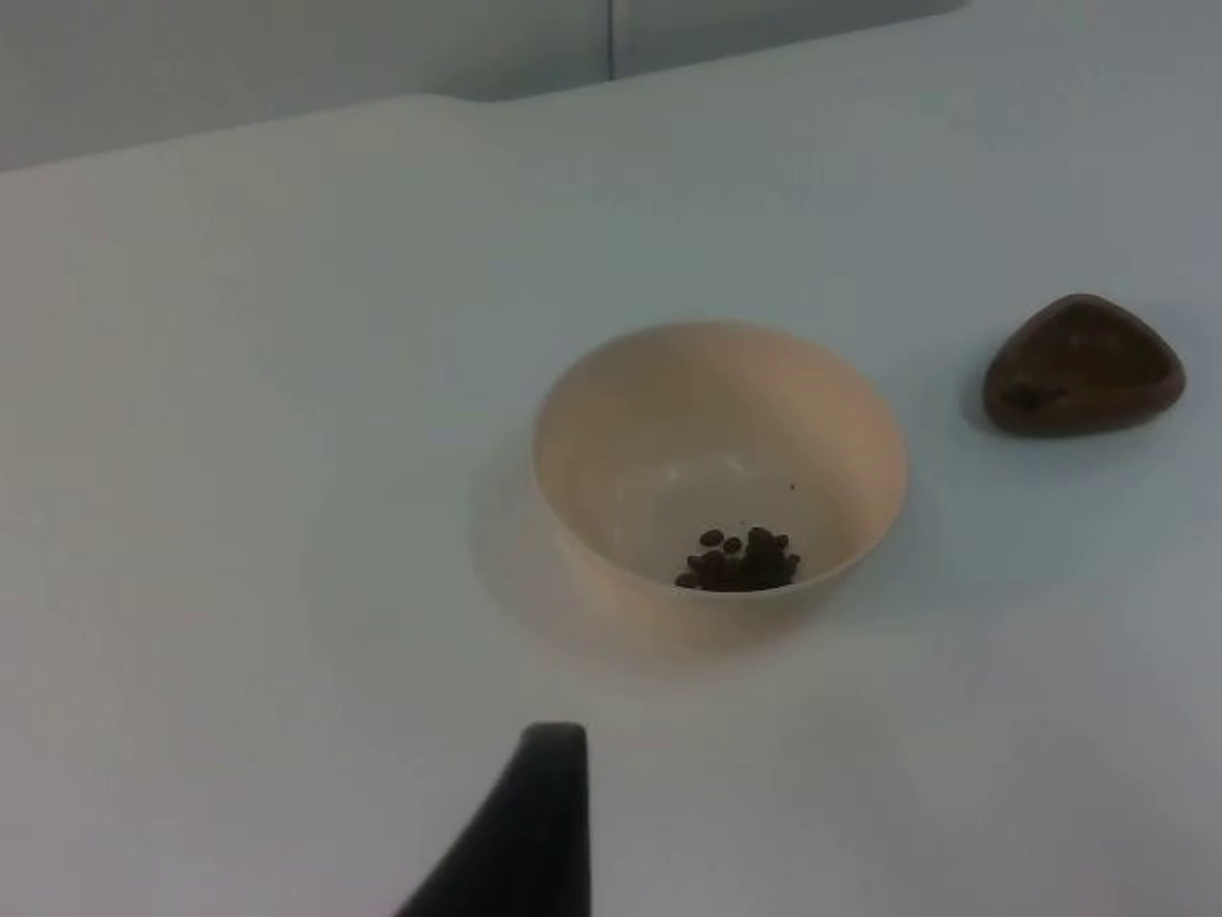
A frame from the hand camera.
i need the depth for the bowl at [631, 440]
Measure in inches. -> Approximately 19.9 in
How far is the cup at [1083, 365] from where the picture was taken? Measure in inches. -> Approximately 22.1 in
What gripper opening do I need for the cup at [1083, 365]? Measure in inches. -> Approximately 3.6 in
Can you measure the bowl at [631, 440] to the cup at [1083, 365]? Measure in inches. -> Approximately 8.9 in
